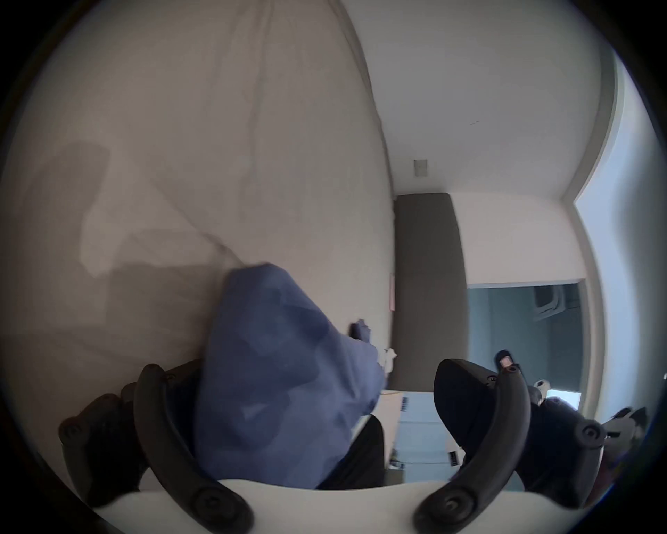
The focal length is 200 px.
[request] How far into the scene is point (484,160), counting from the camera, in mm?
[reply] Close to 1061 mm.
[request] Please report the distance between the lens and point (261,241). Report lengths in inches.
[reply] Point (261,241) sits about 5.3 in away.
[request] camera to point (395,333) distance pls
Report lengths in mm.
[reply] 1124 mm or so.
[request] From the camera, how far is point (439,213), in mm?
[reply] It's 1367 mm away.
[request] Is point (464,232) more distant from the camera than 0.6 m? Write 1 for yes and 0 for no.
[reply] 1
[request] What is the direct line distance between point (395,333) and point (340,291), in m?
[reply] That's roughly 0.972 m.
